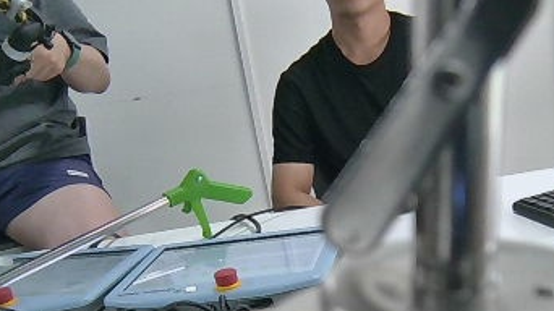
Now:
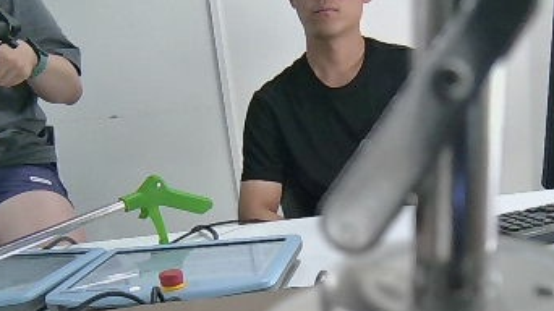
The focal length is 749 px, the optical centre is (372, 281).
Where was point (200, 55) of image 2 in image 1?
[219, 32]
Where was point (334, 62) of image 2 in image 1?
[360, 39]
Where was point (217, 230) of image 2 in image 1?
[259, 220]
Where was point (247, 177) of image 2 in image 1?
[278, 160]
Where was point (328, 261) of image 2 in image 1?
hidden
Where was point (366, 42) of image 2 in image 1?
[392, 17]
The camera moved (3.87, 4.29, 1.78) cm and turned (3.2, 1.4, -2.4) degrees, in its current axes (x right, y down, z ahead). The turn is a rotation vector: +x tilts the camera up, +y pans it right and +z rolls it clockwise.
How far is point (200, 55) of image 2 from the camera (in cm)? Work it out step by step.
In image 1: (219, 32)
Lens distortion: small
Corrected for the turn = (219, 32) rotated by (-3.2, -1.4, 2.4) degrees = (212, 70)
Shift in y = 70 - 55 = 15 px
Pixels from centre = 70 - 281 = -211 px
Depth = (focal length * move down - pixels from centre * move ahead) / shift = (749 * 4.29 - (-211) * 1.78) / 15 = (3213.21 - (-375.58)) / 15 = 3588.79 / 15 = 239.3 cm
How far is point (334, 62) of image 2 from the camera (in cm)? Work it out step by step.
In image 1: (360, 39)
Lens distortion: small
Corrected for the turn = (360, 39) rotated by (-3.2, -1.4, 2.4) degrees = (351, 84)
Shift in y = 84 - 62 = 22 px
Pixels from centre = 84 - 281 = -197 px
Depth = (focal length * move down - pixels from centre * move ahead) / shift = (749 * 4.29 - (-197) * 1.78) / 22 = (3213.21 - (-350.66)) / 22 = 3563.87 / 22 = 162.0 cm
